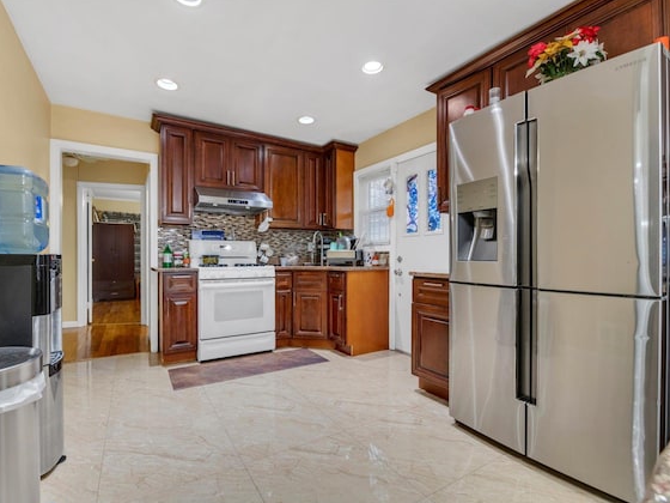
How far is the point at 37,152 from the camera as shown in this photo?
2798mm

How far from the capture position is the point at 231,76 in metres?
2.80

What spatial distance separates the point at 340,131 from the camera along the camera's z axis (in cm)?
405

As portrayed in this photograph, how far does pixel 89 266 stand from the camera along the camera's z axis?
5053mm

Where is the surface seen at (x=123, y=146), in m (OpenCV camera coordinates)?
(-2.11, -1.05, 3.51)

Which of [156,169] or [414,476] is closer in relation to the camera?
[414,476]

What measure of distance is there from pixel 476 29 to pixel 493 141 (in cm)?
90

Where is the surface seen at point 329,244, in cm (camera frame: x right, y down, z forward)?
(-8, -9, 465)

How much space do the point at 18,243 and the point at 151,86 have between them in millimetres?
1789

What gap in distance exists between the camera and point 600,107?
1537mm

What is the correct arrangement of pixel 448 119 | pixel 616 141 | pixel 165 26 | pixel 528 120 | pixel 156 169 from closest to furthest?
pixel 616 141 < pixel 528 120 < pixel 165 26 < pixel 448 119 < pixel 156 169

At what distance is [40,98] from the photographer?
2.84m

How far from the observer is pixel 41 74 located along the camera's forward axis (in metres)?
2.72

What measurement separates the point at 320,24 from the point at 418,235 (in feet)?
6.98

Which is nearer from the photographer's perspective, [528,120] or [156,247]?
[528,120]

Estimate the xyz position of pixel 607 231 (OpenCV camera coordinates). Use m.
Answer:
(1.11, -0.08, 1.51)

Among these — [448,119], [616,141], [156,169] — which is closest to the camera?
[616,141]

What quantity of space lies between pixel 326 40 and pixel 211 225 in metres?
2.42

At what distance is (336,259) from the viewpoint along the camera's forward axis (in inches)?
161

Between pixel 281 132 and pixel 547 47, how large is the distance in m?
2.79

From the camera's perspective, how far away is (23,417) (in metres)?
1.10

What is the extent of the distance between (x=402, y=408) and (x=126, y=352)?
292cm

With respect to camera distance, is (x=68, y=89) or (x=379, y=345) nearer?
(x=68, y=89)
